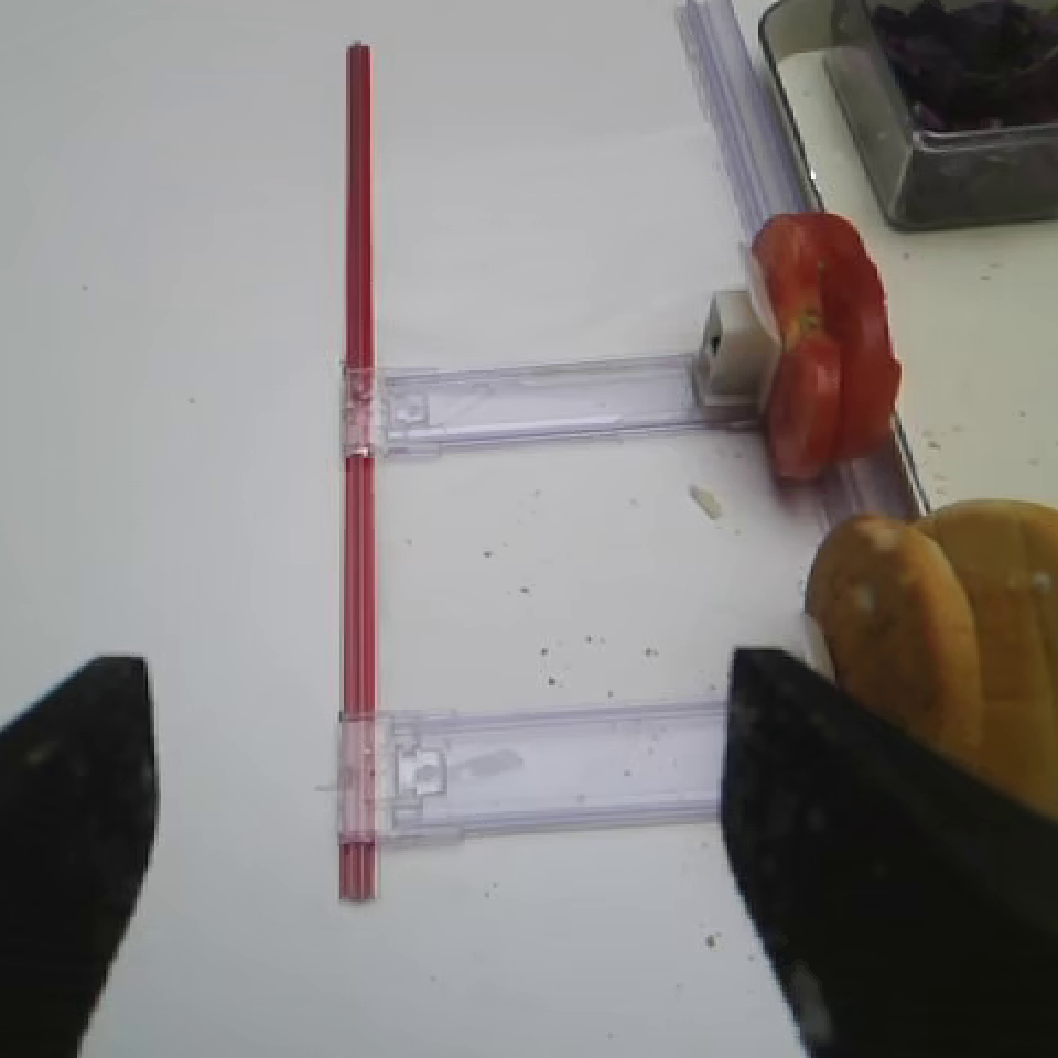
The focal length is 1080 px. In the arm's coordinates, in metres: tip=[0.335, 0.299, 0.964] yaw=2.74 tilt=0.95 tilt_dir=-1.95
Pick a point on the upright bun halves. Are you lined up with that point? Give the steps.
Upright bun halves: at (992, 651)
Where the gripper would land if lowered straight down: (460, 1000)
Offset right in the image ~ 0.135 m
Offset up in the image ~ 0.067 m
Image right, in the arm's axes = (cos(yaw), sin(yaw)) = (cos(2.74), sin(2.74)) = (-0.920, 0.391)
Image up, in the arm's axes = (-sin(yaw), cos(yaw)) = (-0.391, -0.920)
Move = offset right * image right + offset up * image up = 0.135 * (-0.920, 0.391) + 0.067 * (-0.391, -0.920) = (-0.150, -0.009) m
Goal = tip + move = (0.335, 0.299) + (-0.150, -0.009) = (0.185, 0.290) m
Length of the move = sqrt((-0.150)**2 + (-0.009)**2) = 0.150 m
Lined up (within 0.02 m)? 0.150 >= 0.02, so no
